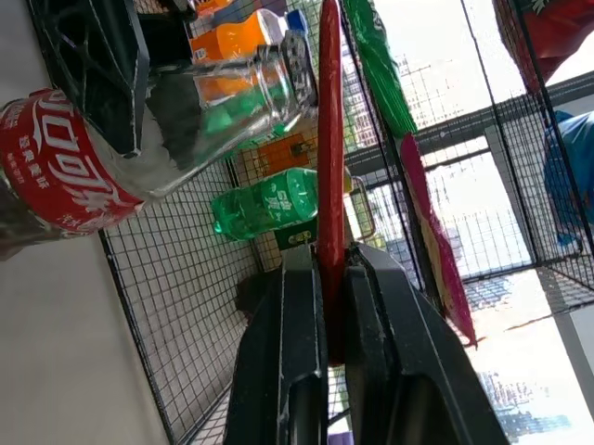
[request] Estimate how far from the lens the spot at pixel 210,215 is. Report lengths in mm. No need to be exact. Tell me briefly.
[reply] That's 402 mm.
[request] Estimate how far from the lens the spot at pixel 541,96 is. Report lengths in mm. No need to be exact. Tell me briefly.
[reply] That's 319 mm.
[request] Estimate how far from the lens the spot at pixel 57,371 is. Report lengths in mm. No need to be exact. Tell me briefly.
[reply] That's 185 mm.
